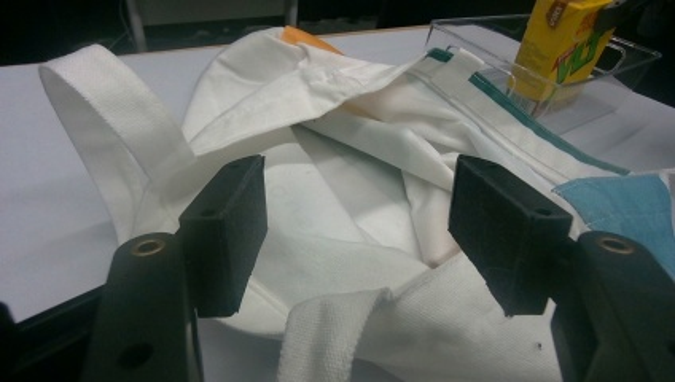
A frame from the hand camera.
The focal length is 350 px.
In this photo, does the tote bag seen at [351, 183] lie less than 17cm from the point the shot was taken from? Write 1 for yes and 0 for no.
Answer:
0
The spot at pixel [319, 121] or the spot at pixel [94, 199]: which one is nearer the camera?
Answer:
The spot at pixel [94, 199].
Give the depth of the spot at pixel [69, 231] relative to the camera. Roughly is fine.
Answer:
20cm.
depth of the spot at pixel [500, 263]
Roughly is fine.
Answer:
8cm.
